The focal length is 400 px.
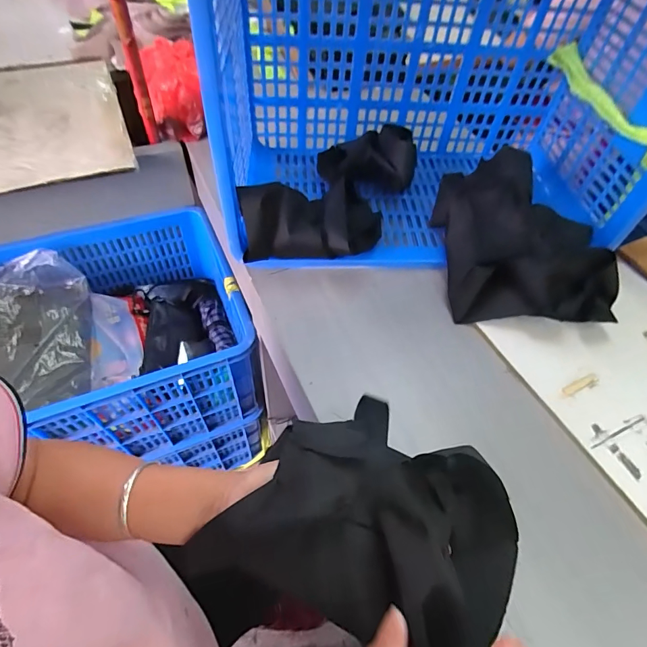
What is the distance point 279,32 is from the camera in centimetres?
63.2

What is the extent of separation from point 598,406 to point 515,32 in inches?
23.70

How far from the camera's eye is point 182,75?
73.7 centimetres

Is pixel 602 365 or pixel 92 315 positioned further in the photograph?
pixel 92 315

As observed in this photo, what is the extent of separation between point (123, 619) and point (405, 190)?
703 millimetres

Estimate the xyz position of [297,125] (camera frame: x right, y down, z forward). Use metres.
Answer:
(-0.049, -0.369, 0.748)

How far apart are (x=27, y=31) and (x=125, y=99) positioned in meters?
0.367

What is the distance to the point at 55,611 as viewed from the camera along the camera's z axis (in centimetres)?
22.9

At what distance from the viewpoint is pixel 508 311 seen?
0.558 metres

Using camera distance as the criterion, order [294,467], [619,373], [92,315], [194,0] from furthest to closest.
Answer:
[92,315], [619,373], [194,0], [294,467]

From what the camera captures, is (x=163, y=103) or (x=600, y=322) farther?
(x=163, y=103)

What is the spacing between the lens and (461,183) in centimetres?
64.2

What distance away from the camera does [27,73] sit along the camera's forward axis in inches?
34.34

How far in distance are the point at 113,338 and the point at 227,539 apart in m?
0.691

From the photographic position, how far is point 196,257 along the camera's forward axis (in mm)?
987

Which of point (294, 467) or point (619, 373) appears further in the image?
point (619, 373)

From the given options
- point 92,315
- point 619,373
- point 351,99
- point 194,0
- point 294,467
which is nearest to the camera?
point 294,467

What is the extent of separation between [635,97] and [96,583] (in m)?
0.838

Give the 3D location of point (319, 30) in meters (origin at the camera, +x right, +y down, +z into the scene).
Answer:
(-0.006, -0.457, 0.624)

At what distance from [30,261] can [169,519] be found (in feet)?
2.377

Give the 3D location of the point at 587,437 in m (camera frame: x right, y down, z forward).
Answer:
(0.320, 0.138, 0.485)

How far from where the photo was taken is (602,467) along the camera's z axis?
0.466 meters

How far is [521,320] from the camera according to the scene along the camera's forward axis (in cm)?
58.1
